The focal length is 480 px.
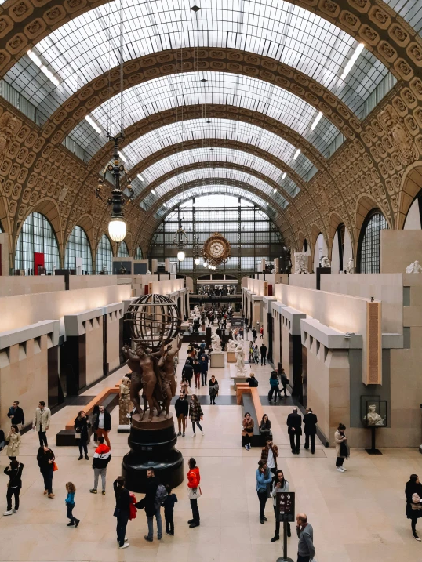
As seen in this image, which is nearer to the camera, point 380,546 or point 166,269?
point 380,546

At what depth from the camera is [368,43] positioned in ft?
65.9

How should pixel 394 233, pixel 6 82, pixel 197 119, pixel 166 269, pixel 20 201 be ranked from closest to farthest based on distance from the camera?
pixel 394 233 < pixel 6 82 < pixel 20 201 < pixel 197 119 < pixel 166 269

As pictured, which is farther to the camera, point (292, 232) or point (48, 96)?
point (292, 232)

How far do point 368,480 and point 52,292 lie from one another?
11638 mm

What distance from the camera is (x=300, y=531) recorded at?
20.9ft

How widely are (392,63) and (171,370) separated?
16.6m

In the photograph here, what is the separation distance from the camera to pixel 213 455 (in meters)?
11.5

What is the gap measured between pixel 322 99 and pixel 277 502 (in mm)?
24974

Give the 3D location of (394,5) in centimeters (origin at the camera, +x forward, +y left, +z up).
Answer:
(1804, -688, 1034)

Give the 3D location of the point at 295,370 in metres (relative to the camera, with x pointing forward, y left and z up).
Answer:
(17.34, -3.05, -3.23)

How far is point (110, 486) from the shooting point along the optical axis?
973cm

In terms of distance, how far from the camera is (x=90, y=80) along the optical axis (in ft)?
93.0

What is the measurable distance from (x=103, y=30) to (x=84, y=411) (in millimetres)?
21934

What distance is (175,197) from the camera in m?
64.3

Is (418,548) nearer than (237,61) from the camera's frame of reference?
Yes

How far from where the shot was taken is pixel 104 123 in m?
35.5

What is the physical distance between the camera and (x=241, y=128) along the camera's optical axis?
4483 cm

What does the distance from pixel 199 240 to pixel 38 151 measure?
37.9m

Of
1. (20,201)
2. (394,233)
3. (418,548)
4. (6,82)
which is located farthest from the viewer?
(20,201)

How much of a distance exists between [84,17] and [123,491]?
80.4 feet

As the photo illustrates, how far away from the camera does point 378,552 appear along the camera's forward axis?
7.28 meters

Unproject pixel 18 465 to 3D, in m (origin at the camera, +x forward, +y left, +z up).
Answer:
(8.30, 3.33, -3.20)
